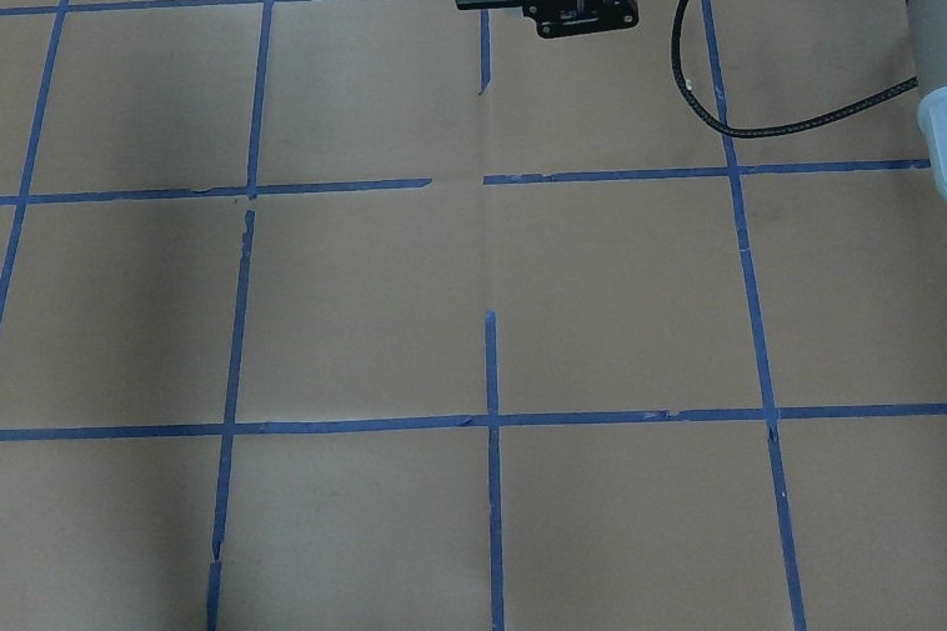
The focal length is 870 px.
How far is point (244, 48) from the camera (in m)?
0.962
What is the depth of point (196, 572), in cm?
74.6
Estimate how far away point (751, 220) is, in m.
0.851
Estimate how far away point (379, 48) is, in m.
0.955
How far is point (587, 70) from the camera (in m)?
0.935
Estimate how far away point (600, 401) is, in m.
0.789
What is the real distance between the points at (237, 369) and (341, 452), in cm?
12.9
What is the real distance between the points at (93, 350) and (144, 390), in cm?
6.7
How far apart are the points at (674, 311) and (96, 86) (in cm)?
65.6
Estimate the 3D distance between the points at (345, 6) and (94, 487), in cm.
55.1
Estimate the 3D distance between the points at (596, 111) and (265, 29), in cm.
38.1
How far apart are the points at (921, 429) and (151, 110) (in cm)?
81.4
